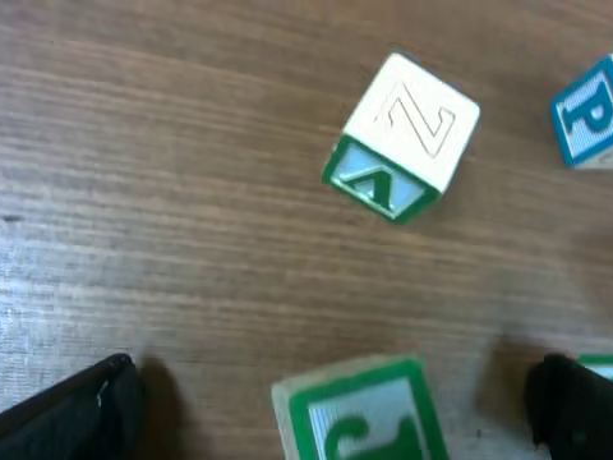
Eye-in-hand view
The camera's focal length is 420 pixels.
**Which has more distance from the camera: the spot at column 452, row 261 or the green-edged cube @ column 359, row 415? Use a full sentence.**
As for the green-edged cube @ column 359, row 415 and the spot at column 452, row 261, the farther away is the spot at column 452, row 261.

**The spot at column 441, row 220 closer than 0.19 m to the lens? (Y/N)**
Y

**Check which of the spot at column 36, row 406 and the spot at column 416, row 285 is farther from the camera. Use a full sentence.**
Of the spot at column 36, row 406 and the spot at column 416, row 285, the more remote from the camera is the spot at column 416, row 285.

**From the camera's viewpoint, is the spot at column 56, row 254 closer in than the spot at column 267, row 91? (Y/N)**
Y

**How far is the spot at column 604, row 99 from me, looking through this camera, in meters? Use a full sentence.**
From the lens, the spot at column 604, row 99 is about 0.133 m away.

**need distance the green-edged cube @ column 359, row 415 to the spot at column 267, row 91
Give it in meters. Use a full sentence.**
The distance of the green-edged cube @ column 359, row 415 from the spot at column 267, row 91 is about 0.104 m.

**How far apart, point to point, are the spot at column 452, row 261 and the spot at column 36, row 406, in meters? Use a full sentence.**
Measured point to point, the spot at column 452, row 261 and the spot at column 36, row 406 are 0.113 m apart.

